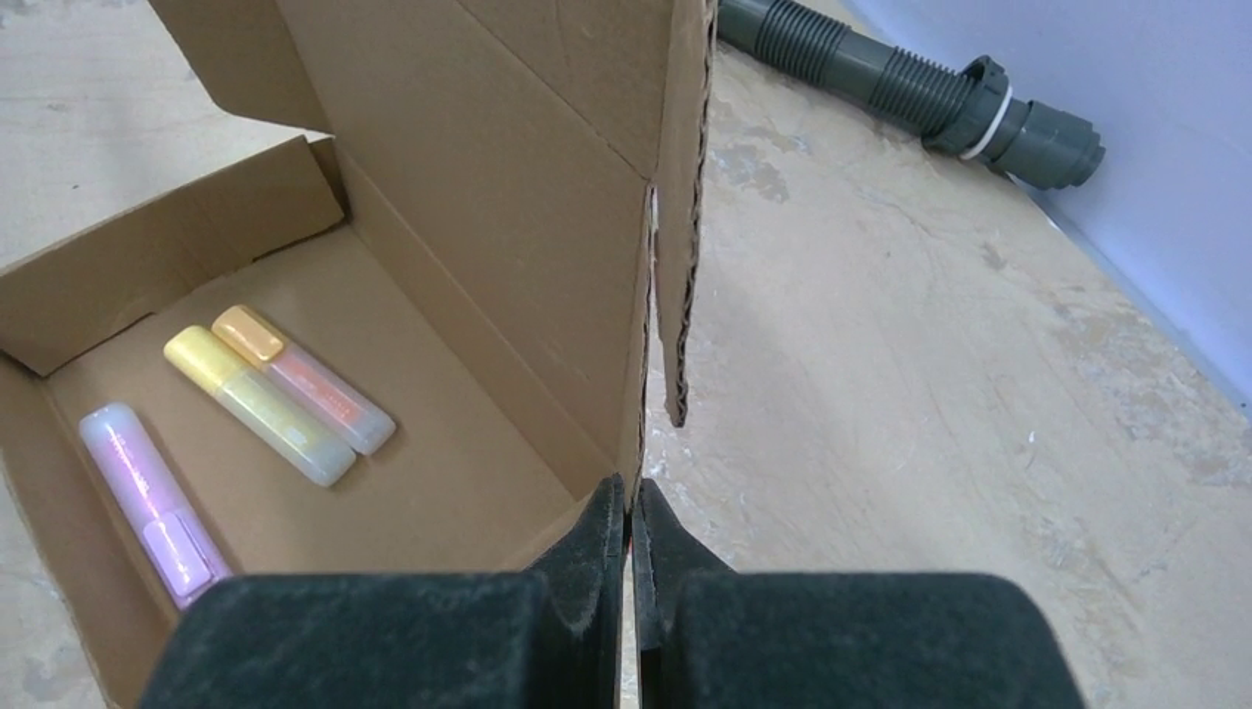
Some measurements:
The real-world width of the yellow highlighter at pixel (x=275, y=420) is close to 2.3 cm.
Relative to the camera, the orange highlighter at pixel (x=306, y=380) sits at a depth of 33.3 cm.
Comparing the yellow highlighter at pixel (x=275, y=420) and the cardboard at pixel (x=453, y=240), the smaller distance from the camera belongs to the cardboard.
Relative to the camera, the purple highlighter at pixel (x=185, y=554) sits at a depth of 28.8 cm.
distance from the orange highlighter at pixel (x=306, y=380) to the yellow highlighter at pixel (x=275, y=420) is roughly 2.6 cm
